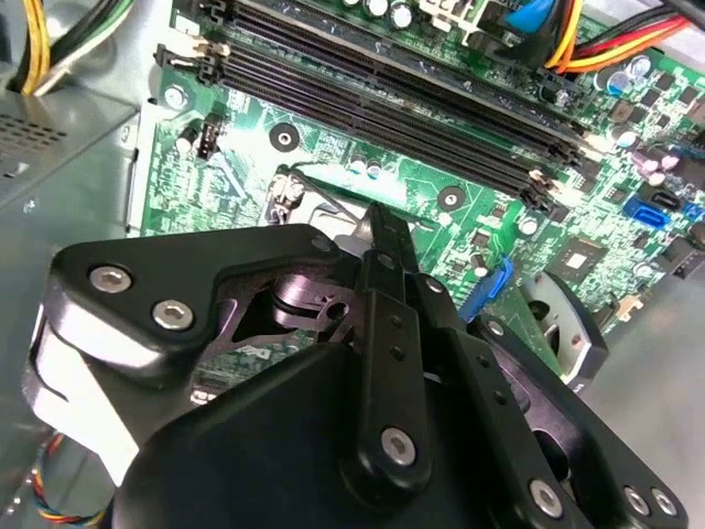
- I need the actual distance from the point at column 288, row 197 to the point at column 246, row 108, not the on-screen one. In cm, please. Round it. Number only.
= 4
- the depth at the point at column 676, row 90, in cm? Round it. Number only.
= 16
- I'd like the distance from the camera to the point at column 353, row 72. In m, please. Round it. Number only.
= 0.16
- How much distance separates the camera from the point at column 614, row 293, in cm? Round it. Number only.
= 22
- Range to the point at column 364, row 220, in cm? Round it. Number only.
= 16
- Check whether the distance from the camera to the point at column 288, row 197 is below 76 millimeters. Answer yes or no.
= No
